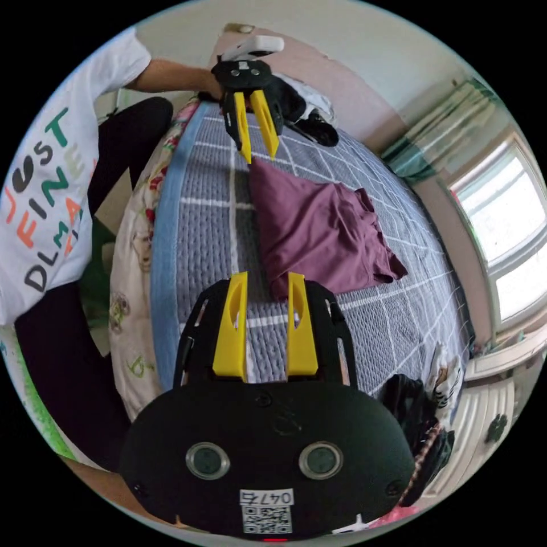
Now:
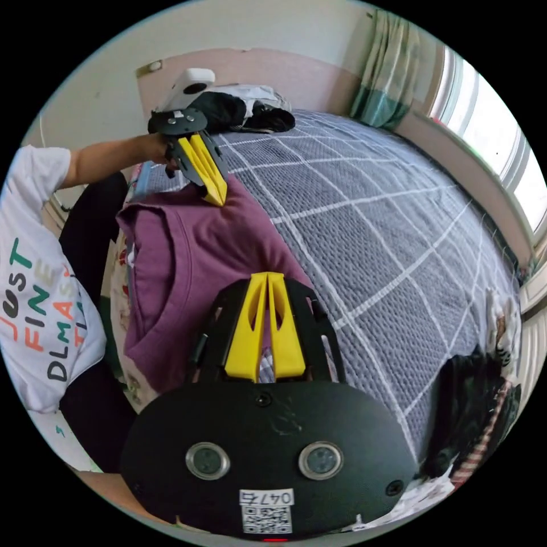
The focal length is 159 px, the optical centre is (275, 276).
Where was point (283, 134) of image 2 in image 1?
[324, 148]
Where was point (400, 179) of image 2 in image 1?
[399, 228]
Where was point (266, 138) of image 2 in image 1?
[310, 145]
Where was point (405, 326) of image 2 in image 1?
[370, 333]
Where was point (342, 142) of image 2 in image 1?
[366, 178]
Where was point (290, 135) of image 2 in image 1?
[329, 152]
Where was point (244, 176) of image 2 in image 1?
[286, 169]
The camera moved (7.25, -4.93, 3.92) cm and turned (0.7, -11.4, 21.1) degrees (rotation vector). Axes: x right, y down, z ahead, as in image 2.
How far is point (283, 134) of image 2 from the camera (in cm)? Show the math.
Same point in image 1: (324, 148)
Lens distortion: too large to triangulate
Estimated depth: about 48.1 cm
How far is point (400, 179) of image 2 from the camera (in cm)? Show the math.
Same point in image 1: (399, 228)
Lens distortion: too large to triangulate
Estimated depth: about 44.6 cm
